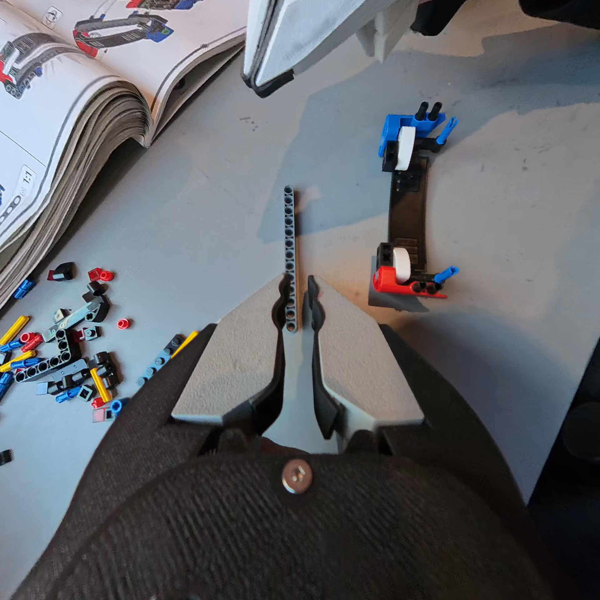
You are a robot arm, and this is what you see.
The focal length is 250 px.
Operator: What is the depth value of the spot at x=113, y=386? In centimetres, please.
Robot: 16.4 cm.
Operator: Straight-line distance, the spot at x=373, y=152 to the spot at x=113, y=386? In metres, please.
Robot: 0.244 m.
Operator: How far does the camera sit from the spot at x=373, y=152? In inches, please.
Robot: 7.4 in.
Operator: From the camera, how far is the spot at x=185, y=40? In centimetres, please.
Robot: 19.5 cm.
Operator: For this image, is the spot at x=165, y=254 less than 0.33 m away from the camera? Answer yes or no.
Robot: Yes.
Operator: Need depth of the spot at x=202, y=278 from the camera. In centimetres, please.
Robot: 17.8 cm.
